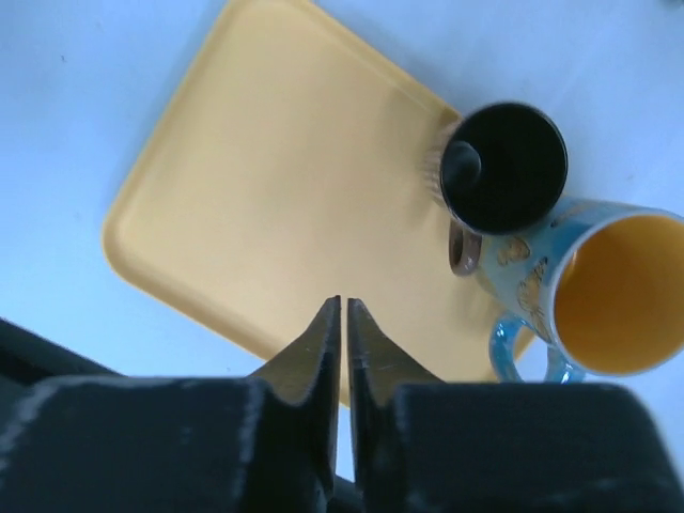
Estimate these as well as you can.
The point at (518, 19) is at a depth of 27.9 cm.
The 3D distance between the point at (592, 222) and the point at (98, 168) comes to 30.1 cm.
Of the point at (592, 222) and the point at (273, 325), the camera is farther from the point at (273, 325).
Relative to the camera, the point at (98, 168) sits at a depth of 28.3 cm.
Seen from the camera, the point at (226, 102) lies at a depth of 27.7 cm.
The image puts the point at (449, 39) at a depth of 27.9 cm.
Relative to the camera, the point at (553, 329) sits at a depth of 20.2 cm.
